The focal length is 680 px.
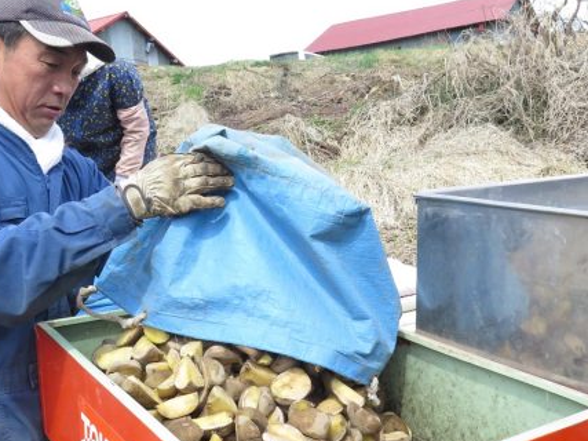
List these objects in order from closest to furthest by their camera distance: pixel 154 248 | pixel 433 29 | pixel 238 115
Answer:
pixel 154 248 → pixel 238 115 → pixel 433 29

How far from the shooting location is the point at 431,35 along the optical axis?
30.3 metres

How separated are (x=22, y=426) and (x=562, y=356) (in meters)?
1.22

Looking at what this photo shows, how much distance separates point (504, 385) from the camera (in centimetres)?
128

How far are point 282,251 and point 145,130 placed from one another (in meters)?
2.23

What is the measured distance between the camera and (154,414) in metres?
1.25

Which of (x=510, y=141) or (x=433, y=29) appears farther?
(x=433, y=29)

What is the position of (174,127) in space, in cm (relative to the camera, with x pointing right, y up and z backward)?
(-206, 159, -1160)

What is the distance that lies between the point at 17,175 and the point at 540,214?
1.18 metres

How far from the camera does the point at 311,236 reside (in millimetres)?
1342

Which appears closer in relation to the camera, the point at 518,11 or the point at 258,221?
the point at 258,221

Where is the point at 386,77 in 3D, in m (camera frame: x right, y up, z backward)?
(1.64, 2.53, -12.19)

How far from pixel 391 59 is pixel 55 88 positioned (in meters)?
13.8

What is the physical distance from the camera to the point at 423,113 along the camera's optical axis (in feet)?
29.8

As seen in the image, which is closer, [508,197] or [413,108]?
[508,197]

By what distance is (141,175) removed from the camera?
1.45 m

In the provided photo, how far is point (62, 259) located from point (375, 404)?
2.28 ft

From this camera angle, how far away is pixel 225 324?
1.37 meters

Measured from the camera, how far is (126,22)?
29604 millimetres

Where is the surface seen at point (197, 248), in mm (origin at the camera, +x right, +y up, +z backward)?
(-209, -61, -1464)

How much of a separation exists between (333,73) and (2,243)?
44.3 feet

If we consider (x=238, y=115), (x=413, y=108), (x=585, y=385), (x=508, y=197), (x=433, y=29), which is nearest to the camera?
(x=585, y=385)

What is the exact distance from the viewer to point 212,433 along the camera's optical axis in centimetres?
119
